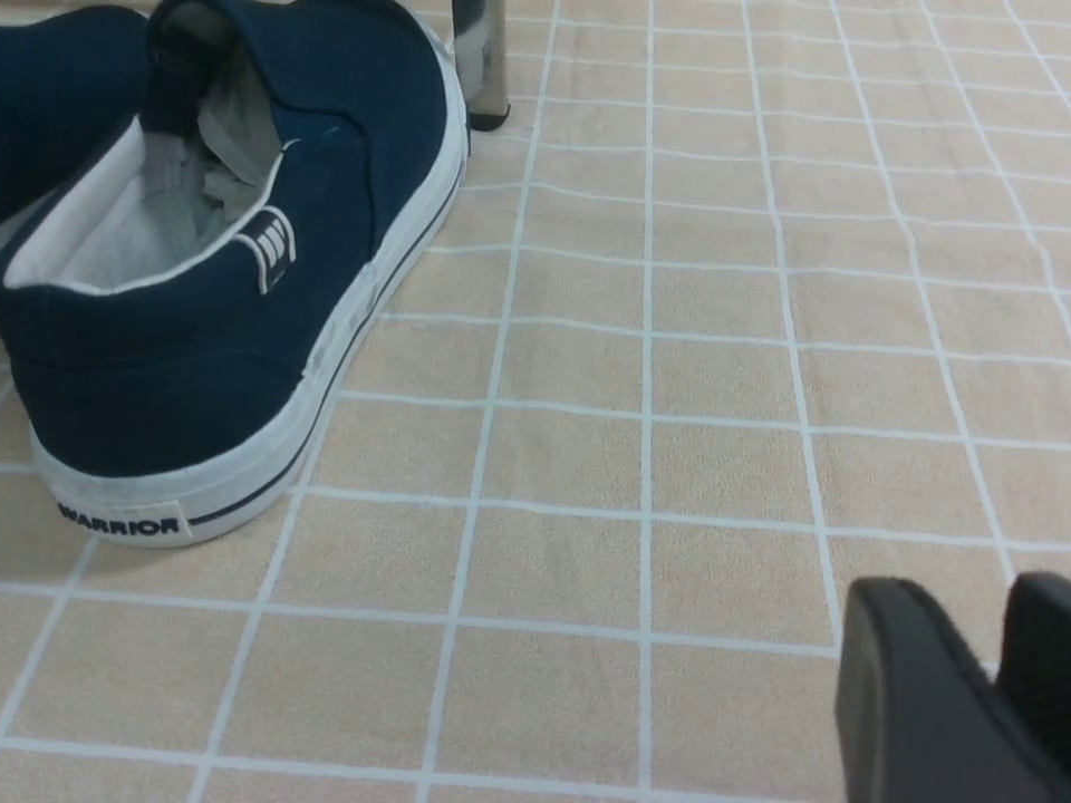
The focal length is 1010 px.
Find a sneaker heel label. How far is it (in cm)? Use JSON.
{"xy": [148, 522], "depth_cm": 25.2}
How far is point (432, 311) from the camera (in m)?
0.337
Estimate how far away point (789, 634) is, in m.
0.250
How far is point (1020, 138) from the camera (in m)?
0.431
